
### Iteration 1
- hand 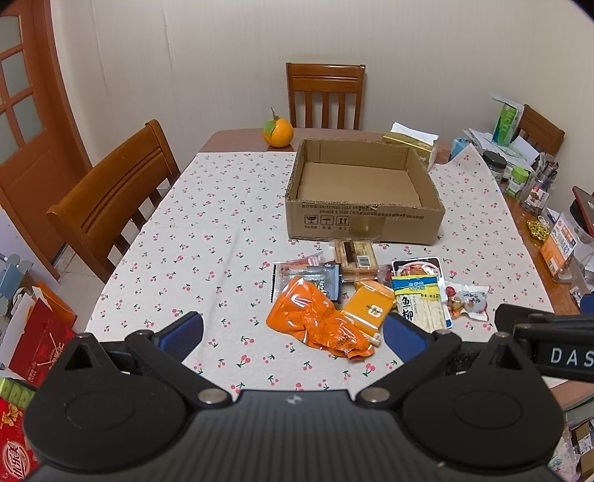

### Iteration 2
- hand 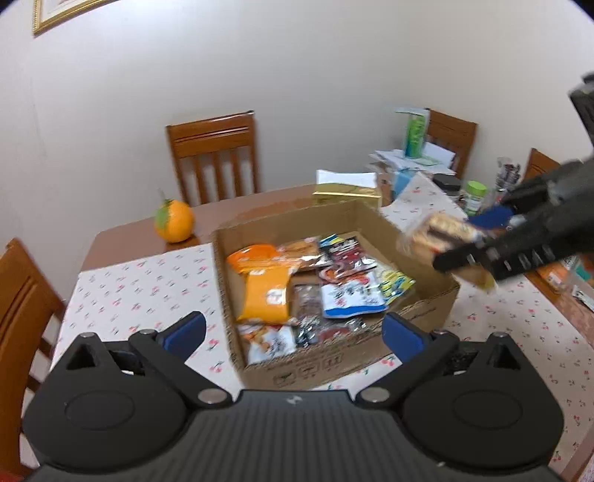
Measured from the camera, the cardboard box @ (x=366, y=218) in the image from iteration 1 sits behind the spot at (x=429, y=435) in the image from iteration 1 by 37 centimetres.
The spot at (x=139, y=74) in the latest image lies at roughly 86 centimetres from the camera.
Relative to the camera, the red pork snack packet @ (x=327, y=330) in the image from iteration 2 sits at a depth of 29 centimetres.
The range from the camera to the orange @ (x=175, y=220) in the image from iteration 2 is 47 centimetres.
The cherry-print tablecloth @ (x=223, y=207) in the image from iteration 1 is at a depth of 53 centimetres.
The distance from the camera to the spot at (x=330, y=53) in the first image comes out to 112 centimetres.
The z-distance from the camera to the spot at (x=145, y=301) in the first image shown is 38 centimetres.
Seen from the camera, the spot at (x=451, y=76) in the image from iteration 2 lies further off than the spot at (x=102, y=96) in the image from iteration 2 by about 23 centimetres.
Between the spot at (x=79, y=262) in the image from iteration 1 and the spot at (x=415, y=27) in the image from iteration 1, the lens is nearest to the spot at (x=415, y=27) in the image from iteration 1.
